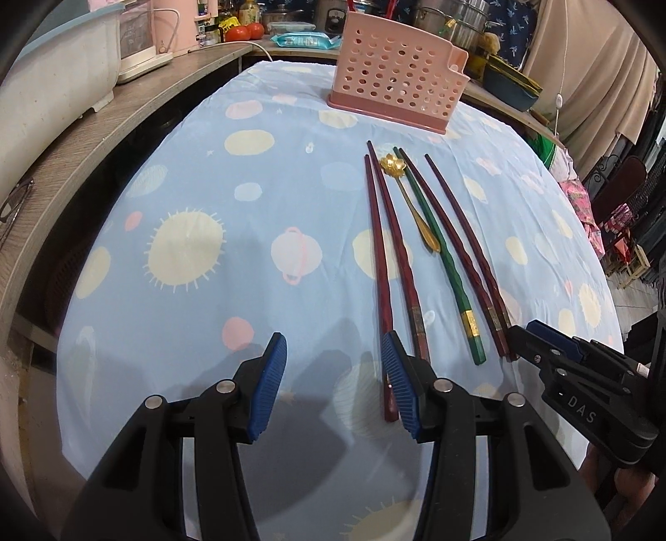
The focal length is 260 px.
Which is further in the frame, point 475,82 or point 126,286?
point 475,82

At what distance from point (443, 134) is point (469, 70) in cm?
68.2

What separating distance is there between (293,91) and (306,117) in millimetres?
99

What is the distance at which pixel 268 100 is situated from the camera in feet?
0.949

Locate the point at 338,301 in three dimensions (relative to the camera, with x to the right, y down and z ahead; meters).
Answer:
(0.003, 0.020, 0.161)

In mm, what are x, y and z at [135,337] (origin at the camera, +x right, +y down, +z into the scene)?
(-127, 44, 124)

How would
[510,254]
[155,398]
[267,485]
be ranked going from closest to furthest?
1. [155,398]
2. [267,485]
3. [510,254]

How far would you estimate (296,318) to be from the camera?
151mm

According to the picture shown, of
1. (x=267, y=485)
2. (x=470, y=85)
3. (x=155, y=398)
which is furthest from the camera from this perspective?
(x=470, y=85)

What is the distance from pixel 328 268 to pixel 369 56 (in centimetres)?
28.0

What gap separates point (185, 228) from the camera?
0.170 m

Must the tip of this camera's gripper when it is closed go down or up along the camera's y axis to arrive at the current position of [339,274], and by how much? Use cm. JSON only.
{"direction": "up", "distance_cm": 3.2}

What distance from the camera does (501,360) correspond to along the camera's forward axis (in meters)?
0.153

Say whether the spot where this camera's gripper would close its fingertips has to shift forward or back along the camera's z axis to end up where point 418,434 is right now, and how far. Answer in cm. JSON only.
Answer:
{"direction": "back", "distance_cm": 6.7}

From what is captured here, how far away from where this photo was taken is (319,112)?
28.4 cm

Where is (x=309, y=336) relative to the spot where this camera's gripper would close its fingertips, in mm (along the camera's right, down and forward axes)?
(-14, 4, 16)

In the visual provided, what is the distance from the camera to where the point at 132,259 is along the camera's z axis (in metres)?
0.150

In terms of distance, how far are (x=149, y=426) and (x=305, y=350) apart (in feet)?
0.326

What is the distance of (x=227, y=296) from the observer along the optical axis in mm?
150

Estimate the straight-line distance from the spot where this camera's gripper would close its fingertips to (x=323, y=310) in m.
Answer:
0.028

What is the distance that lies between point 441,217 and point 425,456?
19.3cm

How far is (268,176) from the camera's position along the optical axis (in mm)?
210

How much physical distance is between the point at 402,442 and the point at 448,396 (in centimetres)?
7.8

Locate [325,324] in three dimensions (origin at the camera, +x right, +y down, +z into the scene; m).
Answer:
(-0.005, 0.033, 0.152)

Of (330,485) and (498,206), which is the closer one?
(330,485)

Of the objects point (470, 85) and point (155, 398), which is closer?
point (155, 398)

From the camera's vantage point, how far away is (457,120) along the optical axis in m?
0.379
